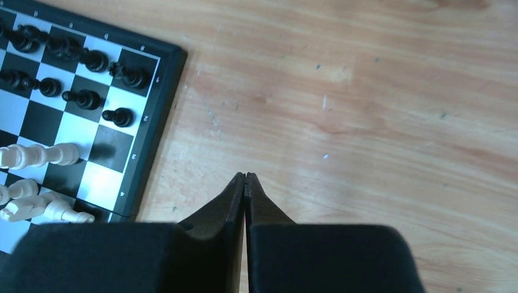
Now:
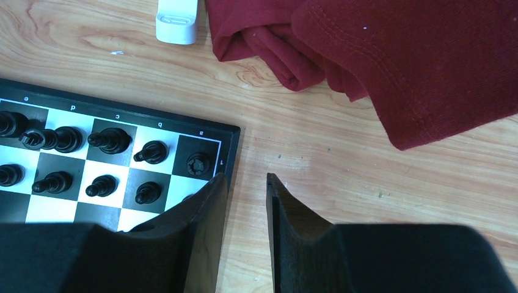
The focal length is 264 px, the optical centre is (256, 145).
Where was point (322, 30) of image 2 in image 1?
out of view
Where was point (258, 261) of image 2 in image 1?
[291, 181]
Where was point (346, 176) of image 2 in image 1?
[399, 91]
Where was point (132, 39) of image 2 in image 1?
out of view
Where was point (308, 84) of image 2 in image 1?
out of view
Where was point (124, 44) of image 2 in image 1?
out of view
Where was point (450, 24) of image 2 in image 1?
out of view
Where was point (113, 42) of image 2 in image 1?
out of view
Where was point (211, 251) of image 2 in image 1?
on the gripper
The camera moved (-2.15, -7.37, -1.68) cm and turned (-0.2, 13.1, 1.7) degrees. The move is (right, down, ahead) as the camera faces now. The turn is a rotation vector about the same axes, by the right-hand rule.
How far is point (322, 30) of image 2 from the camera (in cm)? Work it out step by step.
Same point in image 1: out of view, so can't triangulate
Depth by eye ~ 12.4 cm
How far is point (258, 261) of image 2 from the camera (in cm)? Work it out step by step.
Same point in image 1: (291, 181)
Lens distortion: small
Without the rotation = (291, 181) rotated by (0.2, -13.1, -1.7) degrees = (231, 180)
Parallax in y = 180 - 261 = -81 px
Pixels from centre = 180 - 145 = 35 px
Depth = (focal length * move down - pixels from centre * move ahead) / parallax = (264 * (-7.37) - 35 * (-1.68)) / (-81) = (-1945.68 - (-58.8)) / (-81) = -1886.88 / (-81) = 23.3 cm
